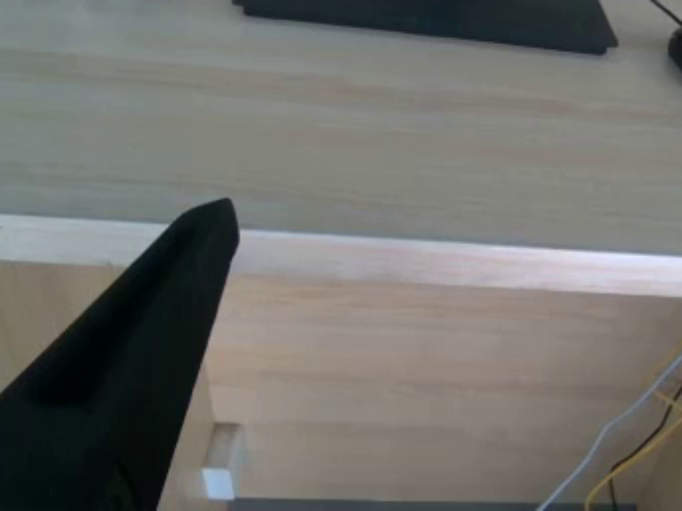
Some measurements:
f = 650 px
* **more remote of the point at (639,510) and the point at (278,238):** the point at (639,510)
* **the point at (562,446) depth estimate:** 37.8 inches
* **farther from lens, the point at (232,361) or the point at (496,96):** the point at (232,361)
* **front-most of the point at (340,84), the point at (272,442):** the point at (340,84)
